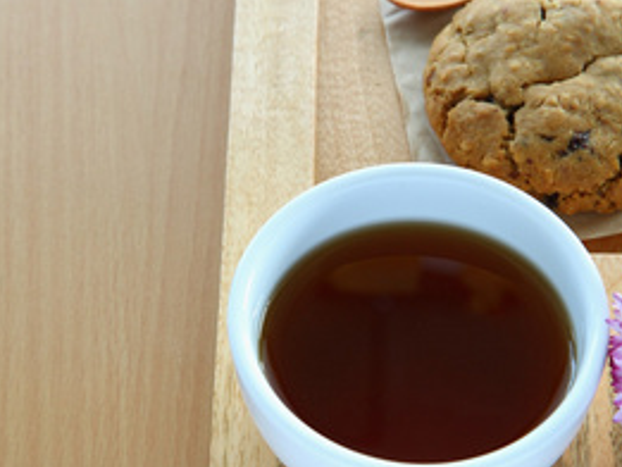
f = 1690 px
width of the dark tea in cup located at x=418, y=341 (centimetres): 8.3
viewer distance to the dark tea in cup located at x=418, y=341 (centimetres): 45.1
